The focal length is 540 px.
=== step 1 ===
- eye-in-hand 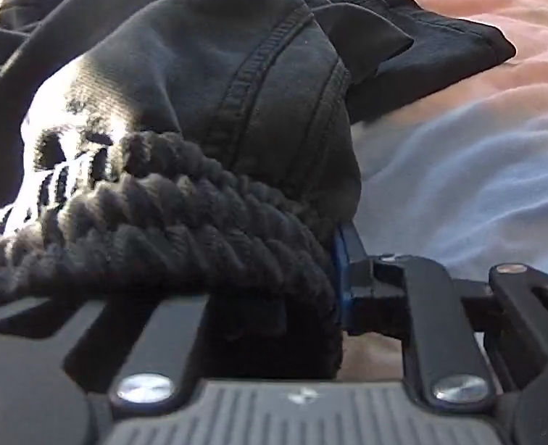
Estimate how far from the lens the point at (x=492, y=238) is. 24.3 cm from the camera.
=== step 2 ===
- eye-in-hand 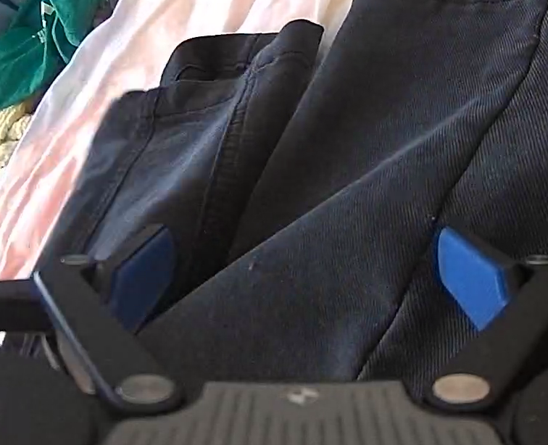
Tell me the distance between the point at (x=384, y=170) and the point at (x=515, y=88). Somewhere around 5.6 cm.
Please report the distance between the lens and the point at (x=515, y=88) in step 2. I'd estimate 17.4 cm.
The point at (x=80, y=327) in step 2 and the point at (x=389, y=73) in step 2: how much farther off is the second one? My estimate is 16.2 cm.
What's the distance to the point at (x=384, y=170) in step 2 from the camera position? Approximately 19.2 cm.
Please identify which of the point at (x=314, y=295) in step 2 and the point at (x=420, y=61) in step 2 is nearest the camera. The point at (x=314, y=295) in step 2 is nearer.
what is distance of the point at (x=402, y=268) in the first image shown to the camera 9.7 cm.
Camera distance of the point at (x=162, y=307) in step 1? 8.3 cm from the camera.
